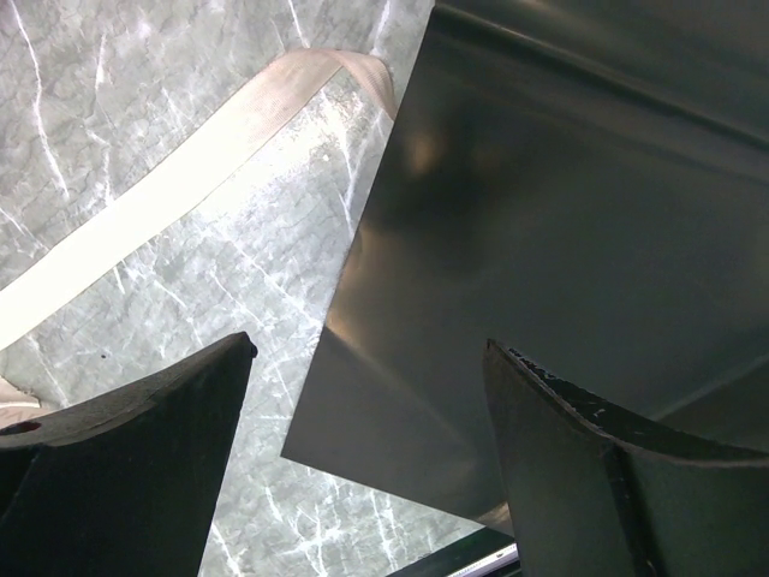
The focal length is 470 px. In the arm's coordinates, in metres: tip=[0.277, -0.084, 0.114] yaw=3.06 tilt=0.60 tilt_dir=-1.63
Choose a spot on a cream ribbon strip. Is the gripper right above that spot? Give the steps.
Cream ribbon strip: pixel (270, 99)
Where the gripper would land: (376, 270)
Error right in the image: about -0.051 m
Error up in the image: about 0.085 m
Image right, in the arm's axes = (cos(yaw), sin(yaw)) = (cos(3.06), sin(3.06)) = (-0.997, 0.082)
Image up, in the arm's axes = (-sin(yaw), cos(yaw)) = (-0.082, -0.997)
Move = error right * image right + error up * image up = -0.051 * (-0.997, 0.082) + 0.085 * (-0.082, -0.997) = (0.044, -0.089) m
New position = tip + move = (0.277, -0.084) + (0.044, -0.089) = (0.321, -0.173) m
Distance to move = sqrt(0.044^2 + (-0.089)^2) = 0.099 m
Lined up (within 0.02 m)? 0.099 >= 0.02, so no
